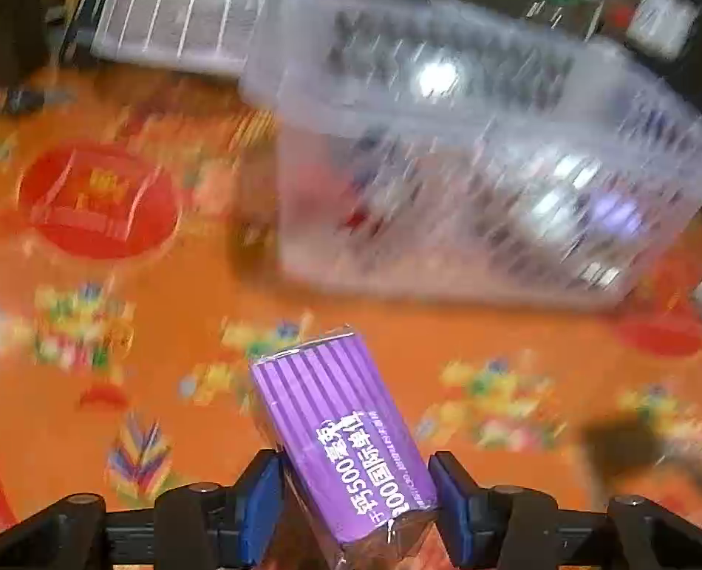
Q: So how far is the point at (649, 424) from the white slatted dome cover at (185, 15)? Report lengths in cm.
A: about 44.3cm
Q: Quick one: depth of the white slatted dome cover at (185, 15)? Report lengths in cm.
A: about 39.2cm
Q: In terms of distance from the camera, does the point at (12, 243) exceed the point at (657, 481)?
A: yes
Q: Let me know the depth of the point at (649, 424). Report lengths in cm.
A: about 28.5cm
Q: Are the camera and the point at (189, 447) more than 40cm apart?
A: no
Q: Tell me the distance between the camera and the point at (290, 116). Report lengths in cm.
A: about 21.8cm
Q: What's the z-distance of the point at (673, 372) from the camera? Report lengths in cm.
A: about 32.0cm
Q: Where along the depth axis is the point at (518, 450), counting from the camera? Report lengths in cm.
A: about 26.0cm
